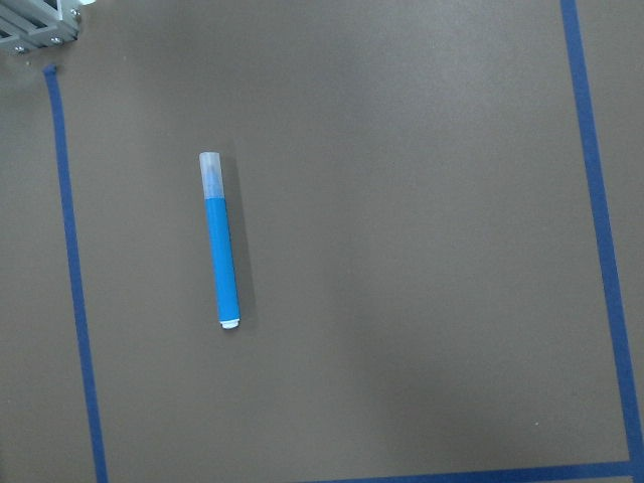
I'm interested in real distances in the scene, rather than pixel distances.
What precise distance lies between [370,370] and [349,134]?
175 mm

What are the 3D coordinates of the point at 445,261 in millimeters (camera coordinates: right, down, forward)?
(88, 15, 332)

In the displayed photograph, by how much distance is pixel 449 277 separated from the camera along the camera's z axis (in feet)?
1.09

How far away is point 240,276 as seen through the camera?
0.36m

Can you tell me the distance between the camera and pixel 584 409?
31.5 cm

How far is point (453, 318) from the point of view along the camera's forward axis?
33.0cm

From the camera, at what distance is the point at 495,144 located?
0.33m

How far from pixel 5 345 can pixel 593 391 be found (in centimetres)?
45.5

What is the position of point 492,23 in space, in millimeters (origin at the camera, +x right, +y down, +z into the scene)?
(122, -155, 331)

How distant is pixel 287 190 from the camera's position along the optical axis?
352 millimetres

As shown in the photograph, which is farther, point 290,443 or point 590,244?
point 290,443

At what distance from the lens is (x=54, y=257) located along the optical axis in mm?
382

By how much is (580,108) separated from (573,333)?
0.510ft

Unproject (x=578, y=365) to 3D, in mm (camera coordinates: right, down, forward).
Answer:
(174, 86, 316)

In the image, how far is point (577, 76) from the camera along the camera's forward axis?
0.32 m

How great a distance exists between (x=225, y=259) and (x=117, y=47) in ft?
0.65

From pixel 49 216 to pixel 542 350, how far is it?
1.295 feet

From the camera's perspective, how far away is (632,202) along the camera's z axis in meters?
0.31

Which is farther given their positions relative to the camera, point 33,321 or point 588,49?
point 33,321

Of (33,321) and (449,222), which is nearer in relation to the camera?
(449,222)

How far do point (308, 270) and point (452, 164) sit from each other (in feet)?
0.43
